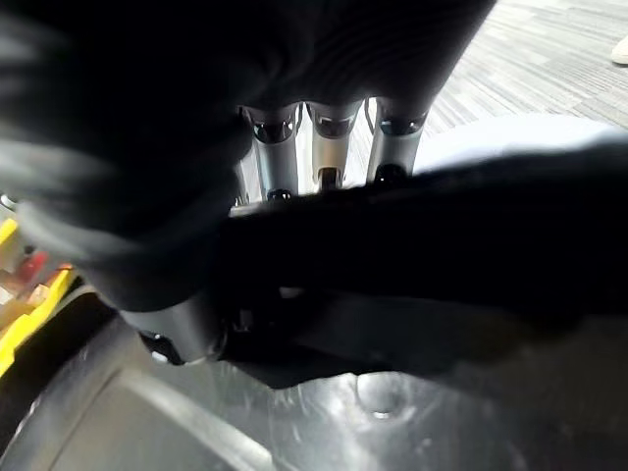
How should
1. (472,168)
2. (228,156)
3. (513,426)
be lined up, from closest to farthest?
1. (228,156)
2. (472,168)
3. (513,426)

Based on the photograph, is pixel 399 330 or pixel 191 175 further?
pixel 399 330

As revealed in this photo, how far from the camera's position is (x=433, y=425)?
9.3cm

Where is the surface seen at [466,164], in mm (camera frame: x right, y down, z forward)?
(74, -37, 134)

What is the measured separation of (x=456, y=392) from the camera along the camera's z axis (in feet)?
0.446

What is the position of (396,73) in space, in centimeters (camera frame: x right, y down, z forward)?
(2.2, -4.0, 6.8)

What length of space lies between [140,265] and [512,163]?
0.106m

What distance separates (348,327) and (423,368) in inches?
1.87

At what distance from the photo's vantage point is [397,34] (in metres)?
0.066

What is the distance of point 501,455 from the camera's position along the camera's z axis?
15.2 cm

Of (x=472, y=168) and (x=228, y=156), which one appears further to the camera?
(x=472, y=168)

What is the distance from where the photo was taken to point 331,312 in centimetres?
13.5

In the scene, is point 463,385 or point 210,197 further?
point 463,385

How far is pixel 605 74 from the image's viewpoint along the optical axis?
651 mm

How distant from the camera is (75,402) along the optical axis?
153mm

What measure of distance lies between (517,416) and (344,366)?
0.091 metres

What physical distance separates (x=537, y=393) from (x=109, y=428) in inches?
7.57

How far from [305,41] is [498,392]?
0.544 ft

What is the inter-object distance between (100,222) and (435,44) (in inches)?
3.40

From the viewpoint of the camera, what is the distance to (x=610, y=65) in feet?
2.154

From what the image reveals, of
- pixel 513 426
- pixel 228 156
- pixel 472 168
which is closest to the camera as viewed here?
pixel 228 156

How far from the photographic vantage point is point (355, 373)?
126 millimetres

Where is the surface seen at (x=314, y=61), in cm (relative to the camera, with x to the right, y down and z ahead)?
(0.3, -4.3, 6.9)
